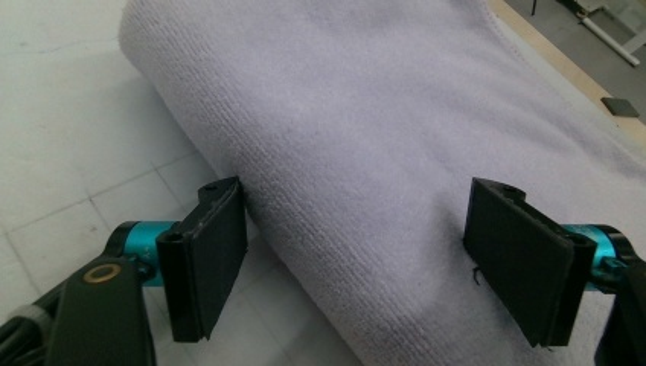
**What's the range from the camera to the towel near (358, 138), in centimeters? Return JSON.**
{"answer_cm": 9.2}

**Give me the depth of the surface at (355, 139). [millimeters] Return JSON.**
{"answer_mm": 91}

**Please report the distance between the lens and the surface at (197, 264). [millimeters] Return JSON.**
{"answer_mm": 62}

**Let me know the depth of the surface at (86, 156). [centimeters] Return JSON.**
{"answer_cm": 10.2}

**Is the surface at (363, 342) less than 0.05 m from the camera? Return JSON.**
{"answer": false}

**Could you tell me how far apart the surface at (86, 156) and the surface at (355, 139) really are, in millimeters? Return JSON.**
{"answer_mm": 83}

